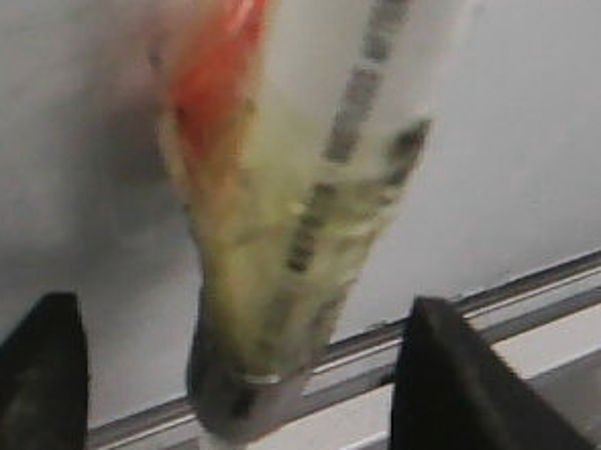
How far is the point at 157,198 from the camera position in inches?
4.85

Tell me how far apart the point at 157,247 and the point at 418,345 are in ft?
0.14

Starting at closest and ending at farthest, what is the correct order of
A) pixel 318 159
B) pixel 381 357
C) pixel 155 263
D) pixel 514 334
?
pixel 318 159
pixel 155 263
pixel 381 357
pixel 514 334

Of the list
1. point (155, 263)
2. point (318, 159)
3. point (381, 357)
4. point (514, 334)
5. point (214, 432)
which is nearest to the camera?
point (318, 159)

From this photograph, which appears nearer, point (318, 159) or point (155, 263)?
point (318, 159)

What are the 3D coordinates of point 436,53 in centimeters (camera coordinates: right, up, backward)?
(0.8, 1.0, -6.0)

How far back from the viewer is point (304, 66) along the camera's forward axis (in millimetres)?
67

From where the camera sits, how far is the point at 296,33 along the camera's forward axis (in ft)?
0.21

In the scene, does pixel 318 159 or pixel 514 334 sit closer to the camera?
pixel 318 159

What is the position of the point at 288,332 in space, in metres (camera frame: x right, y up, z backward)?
(-0.001, -0.011, -0.103)

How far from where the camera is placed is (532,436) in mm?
88

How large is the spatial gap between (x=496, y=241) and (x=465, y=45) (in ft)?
0.23

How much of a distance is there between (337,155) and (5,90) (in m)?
0.04

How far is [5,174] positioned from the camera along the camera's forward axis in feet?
0.35

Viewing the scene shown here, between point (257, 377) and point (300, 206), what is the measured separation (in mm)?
33

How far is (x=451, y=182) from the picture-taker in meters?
0.16

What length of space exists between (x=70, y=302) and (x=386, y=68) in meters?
0.06

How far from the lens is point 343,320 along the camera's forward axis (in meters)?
0.19

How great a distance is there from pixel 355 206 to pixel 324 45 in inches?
0.61

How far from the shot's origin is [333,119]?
70mm

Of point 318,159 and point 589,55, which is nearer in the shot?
point 318,159

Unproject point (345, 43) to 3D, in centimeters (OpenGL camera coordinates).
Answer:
(0.3, 1.1, -6.2)

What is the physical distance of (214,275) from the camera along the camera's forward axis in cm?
10.2
